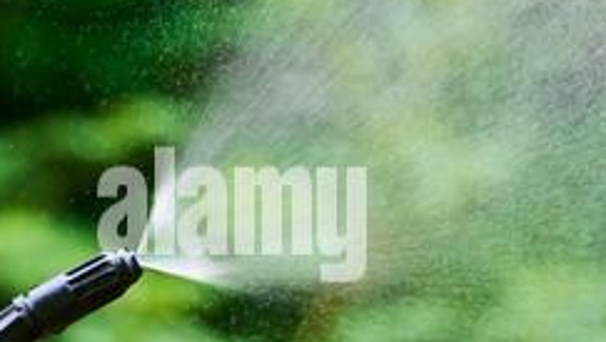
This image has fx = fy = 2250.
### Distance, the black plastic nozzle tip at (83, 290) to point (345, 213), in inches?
17.2in.

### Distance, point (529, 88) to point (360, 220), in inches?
5.1in.

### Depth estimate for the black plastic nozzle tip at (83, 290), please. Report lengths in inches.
34.5in.

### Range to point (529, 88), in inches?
51.8in.

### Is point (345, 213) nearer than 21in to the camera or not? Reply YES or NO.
NO.

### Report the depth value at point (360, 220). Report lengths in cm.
129.6cm.

